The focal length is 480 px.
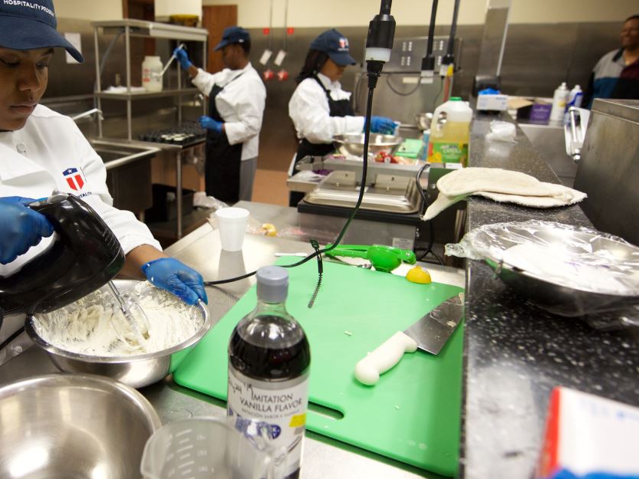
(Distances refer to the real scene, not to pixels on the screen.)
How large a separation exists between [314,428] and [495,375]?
0.91 feet

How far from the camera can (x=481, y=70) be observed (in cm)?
459

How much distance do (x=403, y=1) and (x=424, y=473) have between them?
579cm

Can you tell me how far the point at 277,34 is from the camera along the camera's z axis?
5.87 meters

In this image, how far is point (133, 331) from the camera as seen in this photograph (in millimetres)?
859

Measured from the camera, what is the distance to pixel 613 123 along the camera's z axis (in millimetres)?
1312

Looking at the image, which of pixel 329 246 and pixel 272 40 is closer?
pixel 329 246

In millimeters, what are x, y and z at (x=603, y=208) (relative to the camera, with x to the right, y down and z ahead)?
(618, -79, 1278)

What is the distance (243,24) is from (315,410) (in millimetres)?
6192

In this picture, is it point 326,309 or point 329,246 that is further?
point 329,246

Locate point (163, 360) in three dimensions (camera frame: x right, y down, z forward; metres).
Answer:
(-0.25, 0.19, 0.73)

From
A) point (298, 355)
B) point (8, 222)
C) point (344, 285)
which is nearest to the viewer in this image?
point (298, 355)

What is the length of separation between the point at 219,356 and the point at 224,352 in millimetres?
21

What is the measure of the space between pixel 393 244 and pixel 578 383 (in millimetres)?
1089

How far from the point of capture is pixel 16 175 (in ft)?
3.21

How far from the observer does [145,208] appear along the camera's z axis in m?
3.42

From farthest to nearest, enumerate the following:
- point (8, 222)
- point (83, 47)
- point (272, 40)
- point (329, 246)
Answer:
1. point (272, 40)
2. point (83, 47)
3. point (329, 246)
4. point (8, 222)

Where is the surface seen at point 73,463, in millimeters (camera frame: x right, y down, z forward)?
(-348, 316, 625)

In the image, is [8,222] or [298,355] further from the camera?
[8,222]

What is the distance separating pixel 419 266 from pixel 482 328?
1.98ft

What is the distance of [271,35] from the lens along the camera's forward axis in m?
5.88

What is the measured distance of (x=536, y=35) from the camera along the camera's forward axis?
5.49 meters

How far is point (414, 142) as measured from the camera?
3.24 meters
